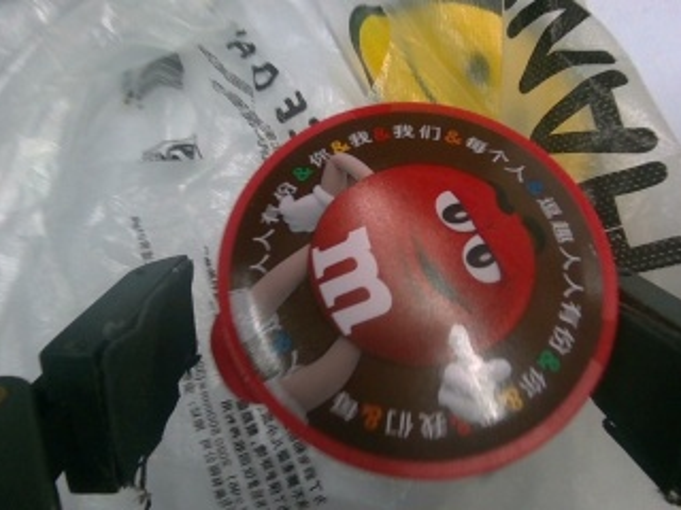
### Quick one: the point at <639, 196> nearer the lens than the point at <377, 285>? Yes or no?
no

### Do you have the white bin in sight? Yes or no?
no

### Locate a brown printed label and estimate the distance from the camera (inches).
<416, 287>, 2.8 inches

